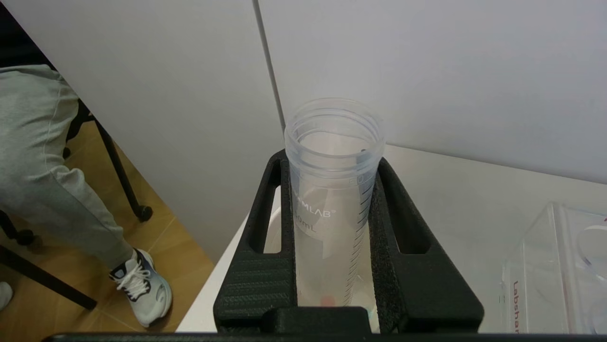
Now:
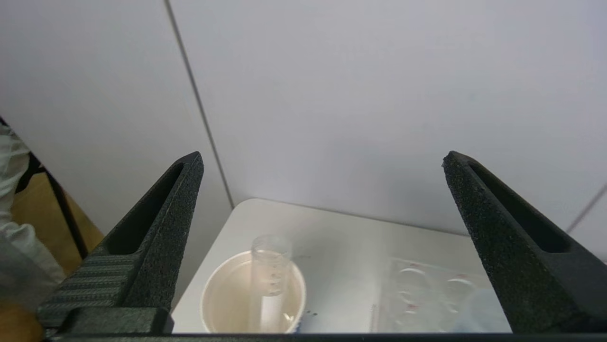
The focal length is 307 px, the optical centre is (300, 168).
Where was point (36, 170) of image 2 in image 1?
[86, 118]
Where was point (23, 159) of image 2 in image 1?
[72, 105]
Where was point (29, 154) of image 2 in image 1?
[78, 101]
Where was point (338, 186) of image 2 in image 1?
[440, 112]
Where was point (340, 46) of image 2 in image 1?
out of view
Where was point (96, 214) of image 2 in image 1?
[139, 160]
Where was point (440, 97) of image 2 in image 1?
out of view
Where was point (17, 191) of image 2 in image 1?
[68, 137]
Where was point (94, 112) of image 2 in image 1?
[126, 23]
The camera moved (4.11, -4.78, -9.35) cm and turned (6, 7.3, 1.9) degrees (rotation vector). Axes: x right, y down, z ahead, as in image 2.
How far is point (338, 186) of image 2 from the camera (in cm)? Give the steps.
Same point in image 1: (440, 112)
Lens distortion: small
Without the rotation = (440, 112) rotated by (-6, -7.3, -1.9) degrees = (392, 143)
Shift in x = 392 − 338 = 54 px
Pixels from centre = 392 − 300 = 92 px
Depth = (focal length × move right − pixels from centre × move ahead) / shift = (307 × 4.11 − 92 × (-9.35)) / 54 = (1261.77 − (-860.2)) / 54 = 2121.97 / 54 = 39.3 cm
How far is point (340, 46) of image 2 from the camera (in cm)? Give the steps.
Same point in image 1: out of view, so can't triangulate
Estimated depth ≈ 26.6 cm
